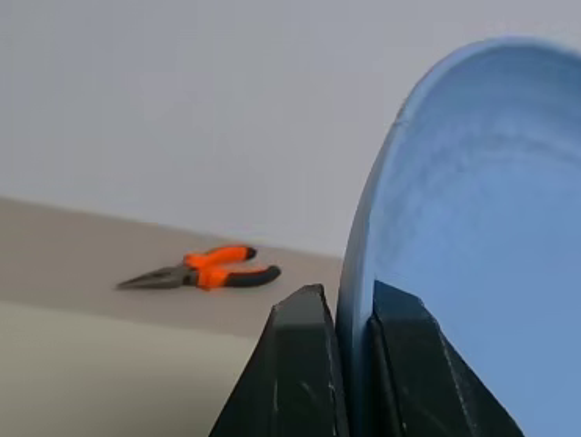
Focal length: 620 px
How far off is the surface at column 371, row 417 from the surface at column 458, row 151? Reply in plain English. I'd say 0.092 meters.
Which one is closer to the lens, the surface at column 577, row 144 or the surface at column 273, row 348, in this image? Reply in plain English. Pretty sure it's the surface at column 273, row 348.
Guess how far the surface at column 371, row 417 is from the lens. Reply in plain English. Depth: 0.073 meters.
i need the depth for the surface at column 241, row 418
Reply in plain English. Maybe 0.066 meters.
